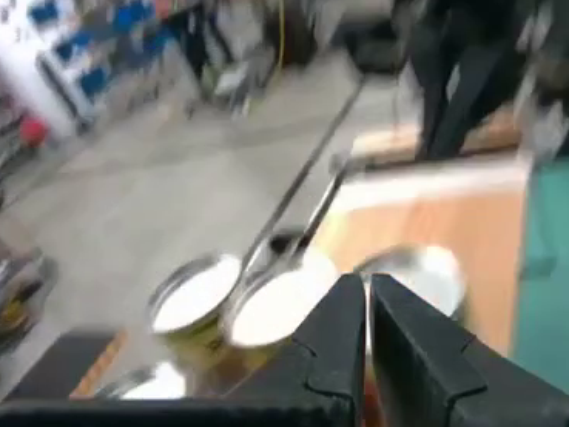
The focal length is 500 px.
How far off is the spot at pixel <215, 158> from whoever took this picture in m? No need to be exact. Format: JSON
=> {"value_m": 3.7}
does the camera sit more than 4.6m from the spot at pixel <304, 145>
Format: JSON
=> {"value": false}
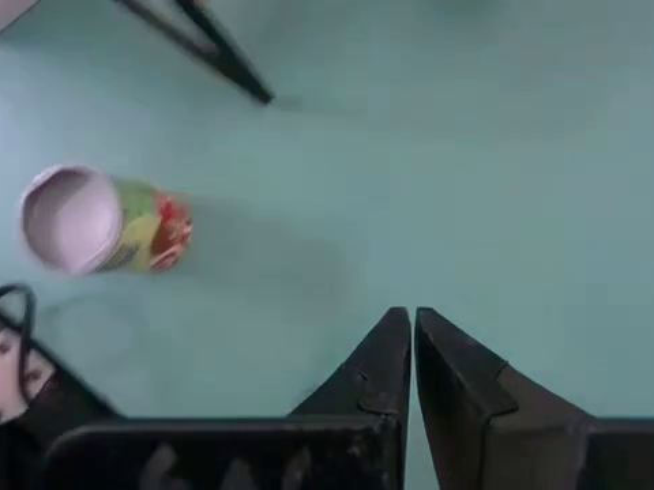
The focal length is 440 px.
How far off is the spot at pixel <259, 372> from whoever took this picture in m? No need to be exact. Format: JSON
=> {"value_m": 0.3}
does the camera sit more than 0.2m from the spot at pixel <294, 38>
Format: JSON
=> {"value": true}
